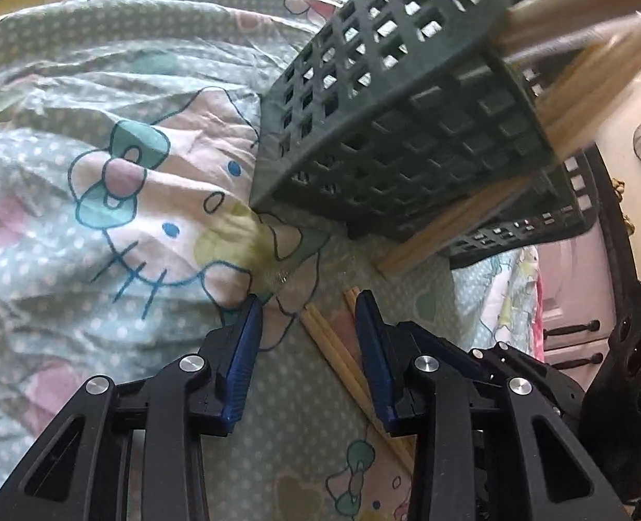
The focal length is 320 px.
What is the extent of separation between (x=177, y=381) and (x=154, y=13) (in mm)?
154

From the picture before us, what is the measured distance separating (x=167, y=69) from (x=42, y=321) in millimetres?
111

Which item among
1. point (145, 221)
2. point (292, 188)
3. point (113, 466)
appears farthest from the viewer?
point (292, 188)

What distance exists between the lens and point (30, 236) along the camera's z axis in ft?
0.22

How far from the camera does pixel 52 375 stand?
0.212 feet

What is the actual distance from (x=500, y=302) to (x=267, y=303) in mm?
237

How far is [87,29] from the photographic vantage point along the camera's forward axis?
81mm

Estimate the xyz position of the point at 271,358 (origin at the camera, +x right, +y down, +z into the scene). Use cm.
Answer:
(-1.8, 3.7, 11.6)

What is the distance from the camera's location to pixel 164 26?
0.11 metres

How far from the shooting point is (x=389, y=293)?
6.60 inches

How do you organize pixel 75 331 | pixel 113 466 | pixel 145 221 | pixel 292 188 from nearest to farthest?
pixel 113 466 → pixel 75 331 → pixel 145 221 → pixel 292 188

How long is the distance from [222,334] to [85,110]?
94mm

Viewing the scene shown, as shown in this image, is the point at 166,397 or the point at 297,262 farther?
the point at 297,262

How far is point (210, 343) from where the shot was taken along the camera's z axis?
90 millimetres

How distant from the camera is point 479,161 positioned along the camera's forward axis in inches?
3.80

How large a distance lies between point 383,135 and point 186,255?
0.243ft

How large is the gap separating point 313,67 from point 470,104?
0.218 feet

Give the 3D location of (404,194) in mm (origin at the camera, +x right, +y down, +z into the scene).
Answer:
(34, -26, 125)

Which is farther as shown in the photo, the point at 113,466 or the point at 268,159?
the point at 268,159

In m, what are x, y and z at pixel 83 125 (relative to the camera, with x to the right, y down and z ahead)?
(-0.084, -0.046, 0.083)

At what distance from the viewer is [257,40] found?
145mm

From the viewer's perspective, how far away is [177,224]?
102 mm

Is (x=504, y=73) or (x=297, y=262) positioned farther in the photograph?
(x=297, y=262)
